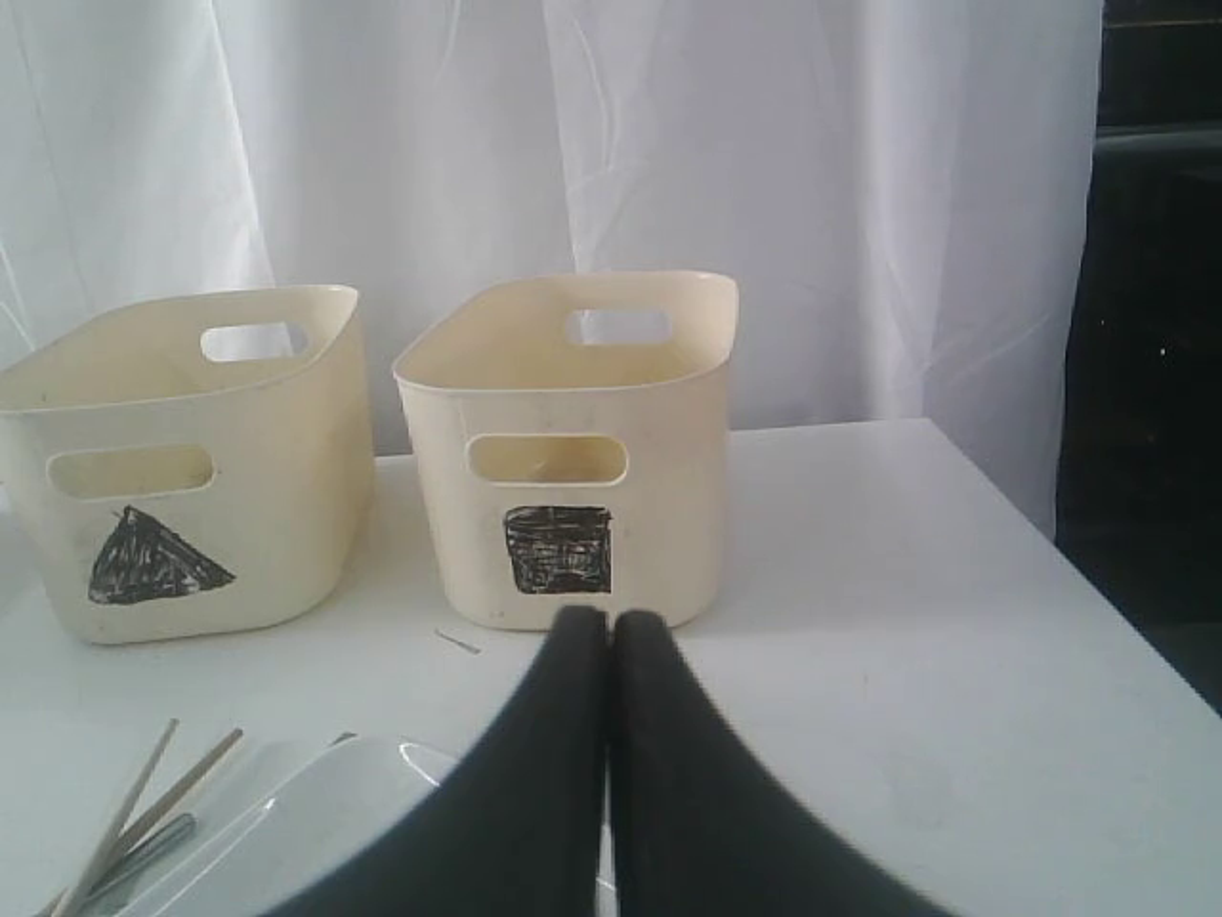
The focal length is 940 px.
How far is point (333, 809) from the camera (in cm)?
41.4
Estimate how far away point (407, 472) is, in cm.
76.8
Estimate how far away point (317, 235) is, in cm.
73.7
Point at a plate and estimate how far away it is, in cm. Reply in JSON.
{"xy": [327, 824], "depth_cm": 40.5}
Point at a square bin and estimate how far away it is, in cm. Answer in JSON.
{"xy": [575, 430], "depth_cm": 45.8}
